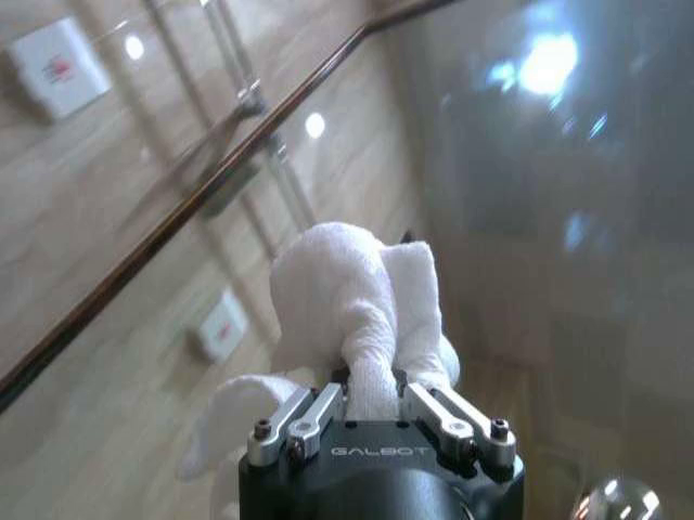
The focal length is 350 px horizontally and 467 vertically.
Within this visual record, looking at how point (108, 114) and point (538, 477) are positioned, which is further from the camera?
point (538, 477)

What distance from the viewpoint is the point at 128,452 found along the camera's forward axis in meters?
0.66

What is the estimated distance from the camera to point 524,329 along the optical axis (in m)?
1.56

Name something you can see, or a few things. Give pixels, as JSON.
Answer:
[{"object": "mirror glass", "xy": [564, 217]}, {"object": "towel", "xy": [358, 297]}]

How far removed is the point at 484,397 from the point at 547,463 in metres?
0.68

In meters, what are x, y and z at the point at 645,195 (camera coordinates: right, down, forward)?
(0.863, -0.154, 1.043)

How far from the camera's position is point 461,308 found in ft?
5.64

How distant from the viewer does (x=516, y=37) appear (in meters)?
1.03

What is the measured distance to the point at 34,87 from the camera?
544 millimetres

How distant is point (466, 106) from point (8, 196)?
3.922 feet

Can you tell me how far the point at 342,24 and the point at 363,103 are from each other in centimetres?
18.8

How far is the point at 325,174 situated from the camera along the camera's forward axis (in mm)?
1048

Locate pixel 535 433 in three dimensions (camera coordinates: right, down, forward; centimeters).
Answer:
(96.2, 67.5, 186.7)

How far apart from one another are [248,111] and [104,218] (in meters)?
0.34

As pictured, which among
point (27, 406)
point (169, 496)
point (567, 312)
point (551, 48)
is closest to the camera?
point (27, 406)

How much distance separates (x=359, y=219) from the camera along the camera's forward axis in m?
1.16

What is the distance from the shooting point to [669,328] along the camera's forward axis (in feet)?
3.93

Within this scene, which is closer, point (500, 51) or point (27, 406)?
point (27, 406)
